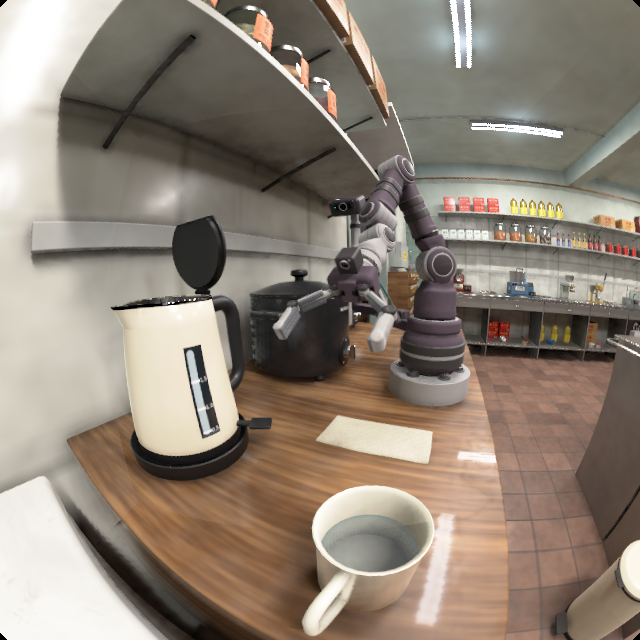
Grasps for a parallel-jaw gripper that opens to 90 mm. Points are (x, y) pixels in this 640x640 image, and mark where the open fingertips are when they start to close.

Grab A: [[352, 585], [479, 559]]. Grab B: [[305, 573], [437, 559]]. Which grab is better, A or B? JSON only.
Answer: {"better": "B", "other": "finger_hits_object"}

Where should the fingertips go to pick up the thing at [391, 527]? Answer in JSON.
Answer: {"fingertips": [[304, 562], [433, 555]]}

